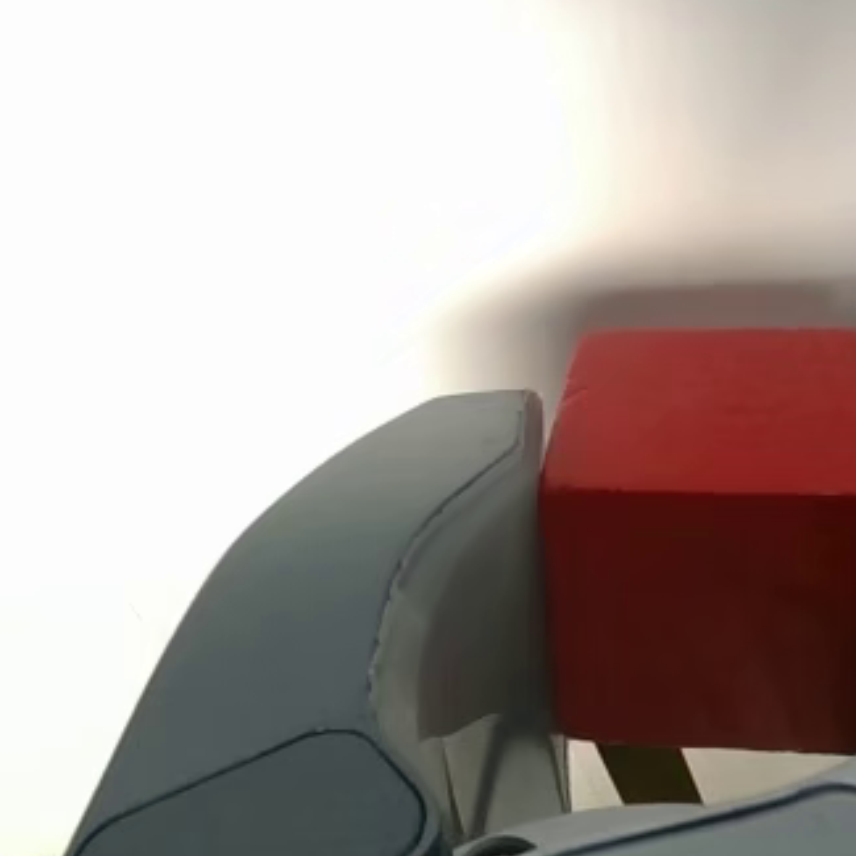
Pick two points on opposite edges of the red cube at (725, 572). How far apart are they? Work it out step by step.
Actual size: about 5.3 cm
Endpoints: (725, 330), (725, 746)
Size in the image = 746 - 330 = 416 px
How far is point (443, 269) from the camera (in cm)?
16.4
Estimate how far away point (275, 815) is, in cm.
7.0
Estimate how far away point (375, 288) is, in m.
0.167
